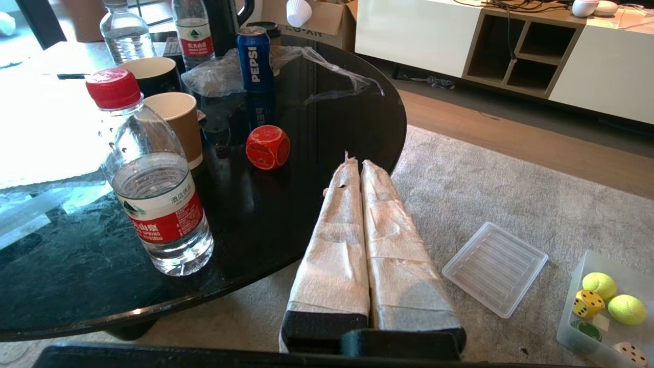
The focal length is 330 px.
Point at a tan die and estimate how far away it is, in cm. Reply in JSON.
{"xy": [629, 352], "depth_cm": 71.5}
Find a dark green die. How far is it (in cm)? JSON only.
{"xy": [588, 329], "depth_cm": 74.3}
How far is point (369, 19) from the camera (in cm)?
168.3
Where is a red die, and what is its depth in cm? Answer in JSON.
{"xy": [266, 146], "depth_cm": 45.7}
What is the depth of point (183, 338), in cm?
72.8
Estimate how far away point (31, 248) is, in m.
0.379
